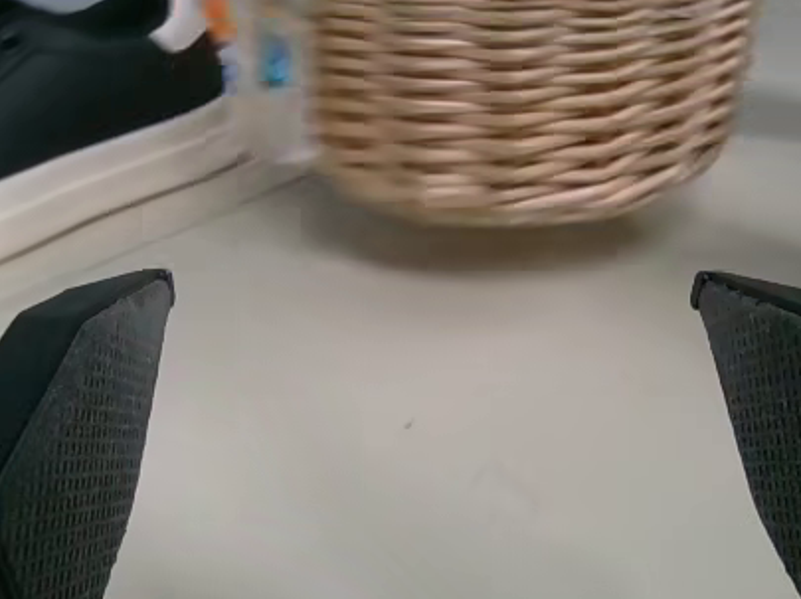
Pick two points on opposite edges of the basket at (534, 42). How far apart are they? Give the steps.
Actual size ≈ 16.7 cm
Opposite edges: (310, 78), (755, 7)
Apparent size = √((755 - 310)² + (78 - 7)²) = 451 px
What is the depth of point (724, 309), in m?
0.096
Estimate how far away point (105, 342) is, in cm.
7.9
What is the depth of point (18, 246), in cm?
36.2
